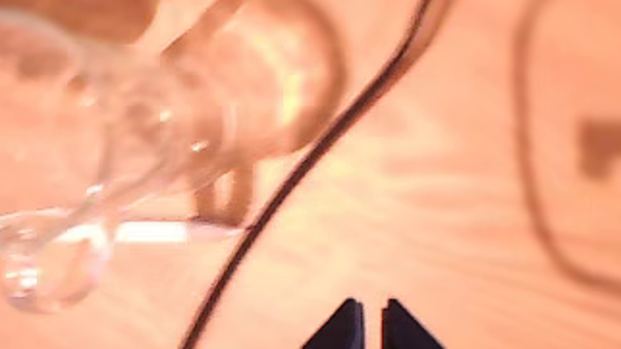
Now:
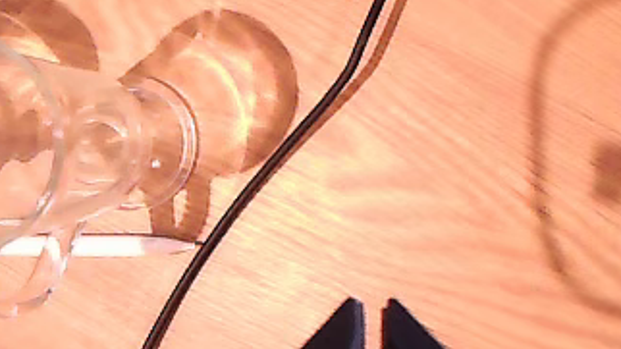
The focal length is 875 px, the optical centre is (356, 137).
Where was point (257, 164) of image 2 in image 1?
[305, 146]
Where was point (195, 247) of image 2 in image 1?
[238, 233]
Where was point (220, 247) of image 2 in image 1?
[265, 233]
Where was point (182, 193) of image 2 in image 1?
[224, 177]
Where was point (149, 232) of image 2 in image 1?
[192, 217]
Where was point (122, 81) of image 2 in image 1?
[161, 59]
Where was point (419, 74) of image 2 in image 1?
[479, 50]
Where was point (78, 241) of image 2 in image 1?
[120, 229]
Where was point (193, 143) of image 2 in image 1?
[234, 125]
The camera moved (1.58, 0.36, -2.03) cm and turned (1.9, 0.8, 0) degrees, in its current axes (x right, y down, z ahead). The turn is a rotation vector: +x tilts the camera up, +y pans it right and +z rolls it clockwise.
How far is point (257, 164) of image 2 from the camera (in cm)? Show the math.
In image 1: (305, 146)
Lens distortion: small
Corrected for the turn = (305, 146) rotated by (-1.9, -0.8, 0) degrees = (293, 175)
Parallax in x = 293 - 257 = 36 px
Pixels from centre = 293 - 356 = -63 px
Depth = (focal length · move right - pixels from centre · move ahead) / parallax = (875 · 1.58 - (-63) · (-2.03)) / 36 = (1382.5 - 127.89) / 36 = 1254.61 / 36 = 34.9 cm
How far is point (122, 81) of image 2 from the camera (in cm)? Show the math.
In image 1: (161, 59)
Lens distortion: small
Corrected for the turn = (161, 59) rotated by (-1.9, -0.8, 0) degrees = (149, 88)
Parallax in x = 149 - 122 = 27 px
Pixels from centre = 149 - 356 = -207 px
Depth = (focal length · move right - pixels from centre · move ahead) / parallax = (875 · 1.58 - (-207) · (-2.03)) / 27 = (1382.5 - 420.21) / 27 = 962.29 / 27 = 35.6 cm
